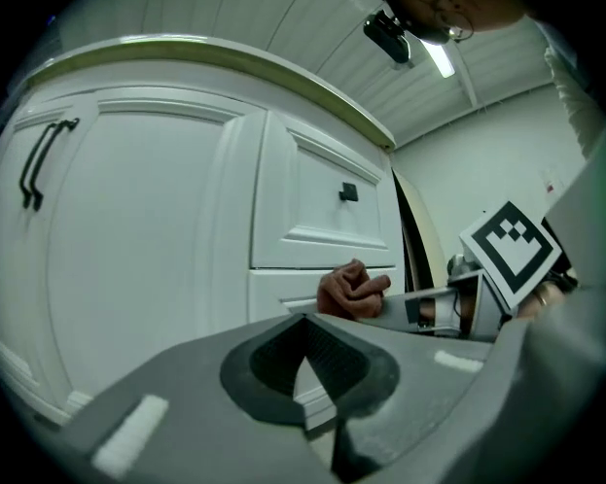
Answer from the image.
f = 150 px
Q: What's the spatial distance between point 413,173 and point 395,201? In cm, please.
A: 274.0 cm
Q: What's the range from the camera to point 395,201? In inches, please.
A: 12.9 in
